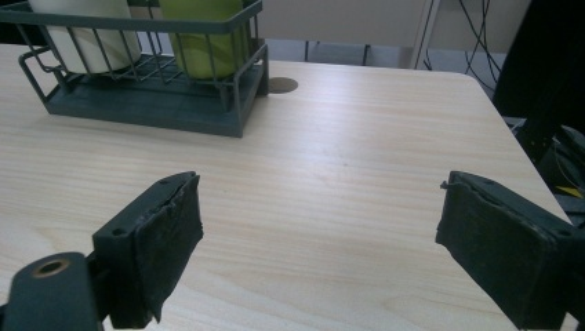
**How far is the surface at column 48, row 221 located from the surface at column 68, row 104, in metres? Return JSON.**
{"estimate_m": 0.165}

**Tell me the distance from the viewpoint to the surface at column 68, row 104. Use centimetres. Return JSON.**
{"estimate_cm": 31.9}

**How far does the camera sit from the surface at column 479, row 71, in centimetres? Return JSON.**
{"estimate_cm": 163.6}

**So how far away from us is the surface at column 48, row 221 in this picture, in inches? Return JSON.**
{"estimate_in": 8.3}

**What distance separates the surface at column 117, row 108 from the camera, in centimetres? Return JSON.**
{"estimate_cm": 30.9}

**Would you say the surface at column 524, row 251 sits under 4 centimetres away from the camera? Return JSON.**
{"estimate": false}

